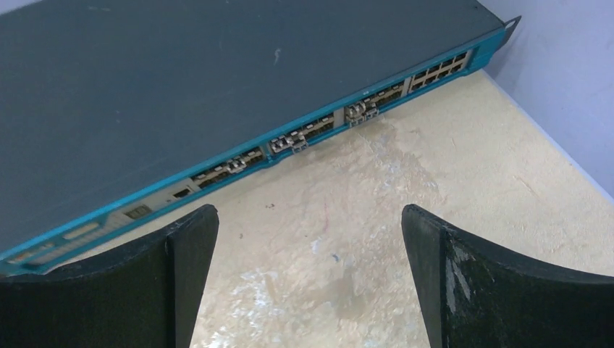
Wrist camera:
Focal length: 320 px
<question>How far off is the spot at pixel column 235, row 32 from whoever took this picture? Use centimeters. Just the number.</question>
<answer>29.2</answer>
<question>The spot at pixel column 463, row 48 — depth? Use centimeters. Just the number.</question>
<answer>26.6</answer>
<question>Depth of the spot at pixel column 223, row 206 from the viewer? Use centimeters. Just the number.</question>
<answer>26.0</answer>
<question>Can you tell if the spot at pixel column 442, row 221 is more than 30 cm away from the camera?</question>
<answer>no</answer>
<question>How far is the spot at pixel column 188, row 227 from me, looking through this camera? Use centimeters. Just the number.</question>
<answer>11.5</answer>
<question>Judge whether the spot at pixel column 66, row 249 lies more than 13 cm away from the camera.</question>
<answer>yes</answer>
<question>Give me the range from the camera to the spot at pixel column 32, row 178. Use centimeters. Just the number.</question>
<answer>23.9</answer>
